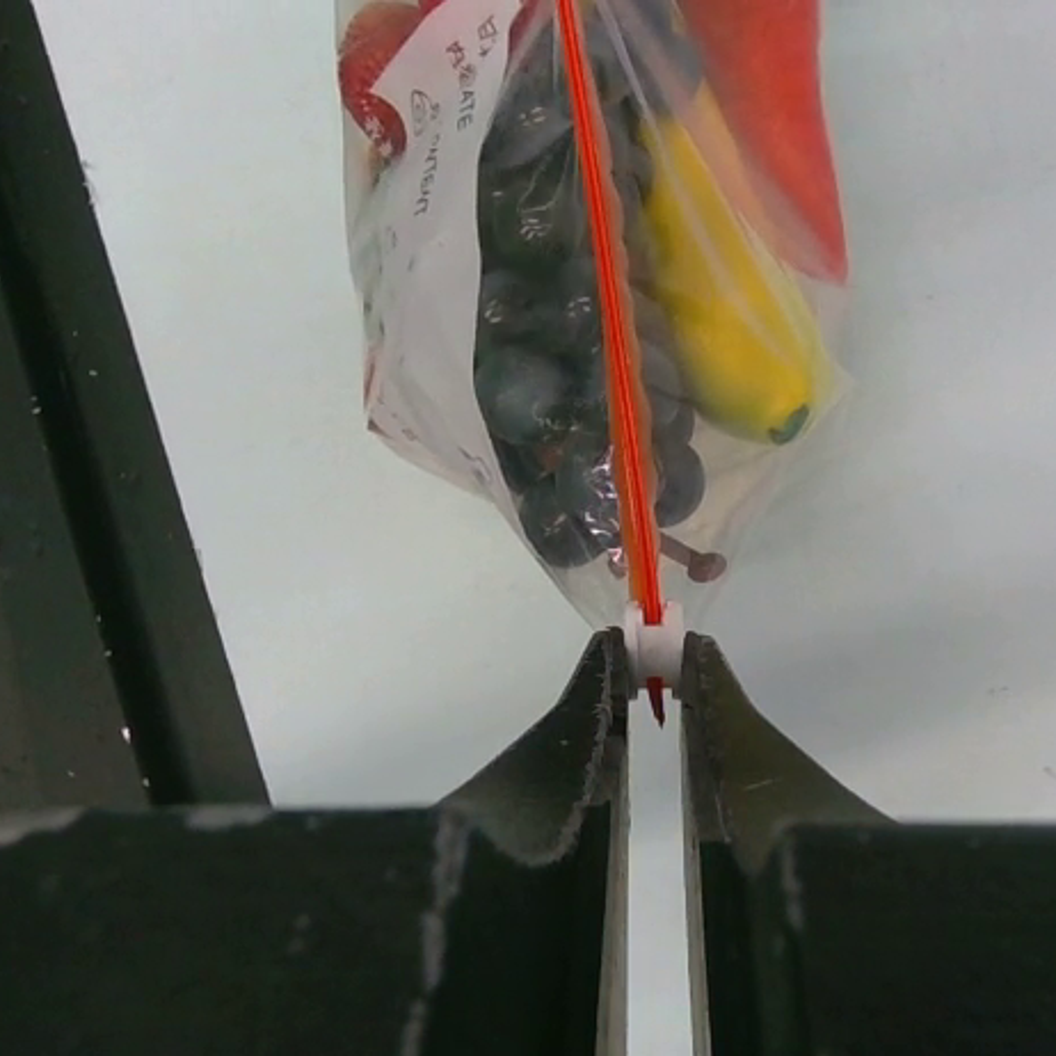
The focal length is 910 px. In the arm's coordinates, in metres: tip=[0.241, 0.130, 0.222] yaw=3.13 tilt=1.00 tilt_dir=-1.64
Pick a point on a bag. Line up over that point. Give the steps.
Bag: pixel (597, 227)
Where the gripper would land: (649, 651)
Error right in the picture ≈ -0.009 m
Error up in the picture ≈ 0.078 m
Picture right, in the arm's axes = (cos(yaw), sin(yaw)) = (cos(3.13), sin(3.13)) = (-1.000, 0.012)
Picture up, in the arm's axes = (-sin(yaw), cos(yaw)) = (-0.012, -1.000)
Move = error right × picture right + error up × picture up = -0.009 × (-1.000, 0.012) + 0.078 × (-0.012, -1.000) = (0.008, -0.078) m
New position = tip + move = (0.241, 0.130) + (0.008, -0.078) = (0.249, 0.052) m
Length of the move = √(0.008² + (-0.078)²) = 0.078 m
Lined up before moving (within 0.02 m)? 0.078 ≥ 0.02, so no
